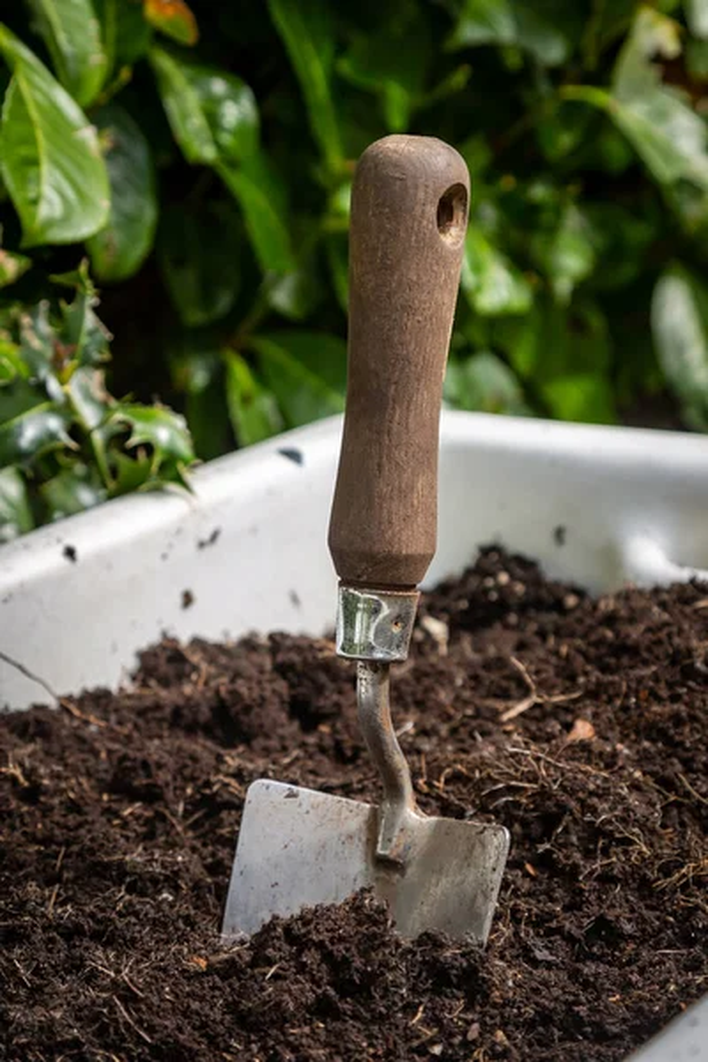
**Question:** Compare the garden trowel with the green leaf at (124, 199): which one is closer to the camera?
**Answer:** The garden trowel

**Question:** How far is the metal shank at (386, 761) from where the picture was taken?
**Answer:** 66.5 centimeters

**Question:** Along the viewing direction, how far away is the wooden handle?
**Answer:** 61.1 centimeters

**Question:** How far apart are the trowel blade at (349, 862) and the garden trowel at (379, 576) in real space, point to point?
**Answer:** 10.3 centimeters

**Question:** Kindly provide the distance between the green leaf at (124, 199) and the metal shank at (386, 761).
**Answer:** 48.5 centimeters

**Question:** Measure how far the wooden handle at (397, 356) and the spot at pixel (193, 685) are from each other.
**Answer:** 22.8 centimeters

